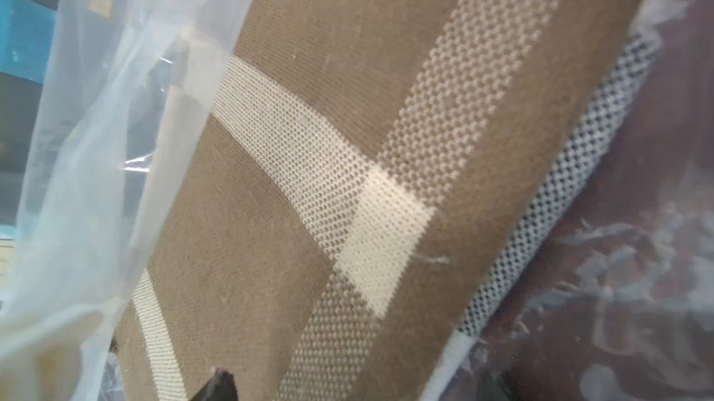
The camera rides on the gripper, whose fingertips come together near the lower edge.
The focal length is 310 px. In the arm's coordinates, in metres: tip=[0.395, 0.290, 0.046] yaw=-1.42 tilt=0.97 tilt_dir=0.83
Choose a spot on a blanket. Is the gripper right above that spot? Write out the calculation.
Blanket: at (351, 164)
Spot straight below the gripper: (355, 387)
Error right in the image ≈ 0.005 m
Error up in the image ≈ 0.062 m
Image right, in the arm's axes = (cos(yaw), sin(yaw)) = (cos(-1.42), sin(-1.42)) = (0.150, -0.989)
Image up, in the arm's axes = (-sin(yaw), cos(yaw)) = (0.989, 0.150)
Move = error right × image right + error up × image up = 0.005 × (0.150, -0.989) + 0.062 × (0.989, 0.150) = (0.062, 0.004) m
Target = tip + move = (0.395, 0.290) + (0.062, 0.004) = (0.457, 0.294) m
Length of the move = √(0.062² + 0.004²) = 0.062 m
Lined up (within 0.02 m)? 0.062 ≥ 0.02, so no
